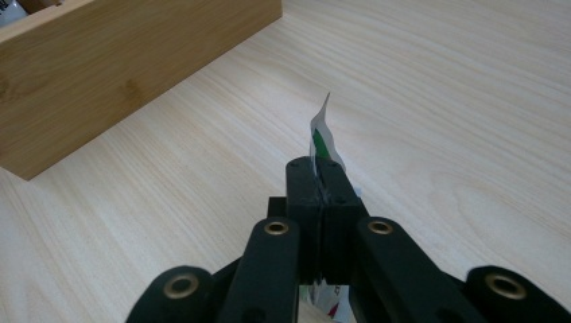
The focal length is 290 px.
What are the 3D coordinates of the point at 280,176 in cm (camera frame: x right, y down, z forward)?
(-0.2, 0.9, 17.5)

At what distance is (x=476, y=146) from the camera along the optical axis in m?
0.179

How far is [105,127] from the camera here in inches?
7.82

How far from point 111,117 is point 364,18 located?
0.719 feet

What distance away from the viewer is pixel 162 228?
161 millimetres

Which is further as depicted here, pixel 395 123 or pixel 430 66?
pixel 430 66

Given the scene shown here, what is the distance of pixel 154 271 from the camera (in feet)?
0.487

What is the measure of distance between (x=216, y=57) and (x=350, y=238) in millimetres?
202

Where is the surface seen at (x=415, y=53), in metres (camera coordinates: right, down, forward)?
(0.102, -0.085, 0.228)

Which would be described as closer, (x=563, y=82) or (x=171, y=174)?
(x=171, y=174)

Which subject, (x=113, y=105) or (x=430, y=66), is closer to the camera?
(x=113, y=105)

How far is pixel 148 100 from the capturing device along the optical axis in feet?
0.694

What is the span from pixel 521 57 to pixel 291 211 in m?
0.244

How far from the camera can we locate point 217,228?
0.159m

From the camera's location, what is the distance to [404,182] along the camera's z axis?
0.169 meters

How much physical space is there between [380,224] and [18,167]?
8.21 inches

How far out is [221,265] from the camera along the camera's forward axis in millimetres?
148

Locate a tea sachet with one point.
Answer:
(323,139)
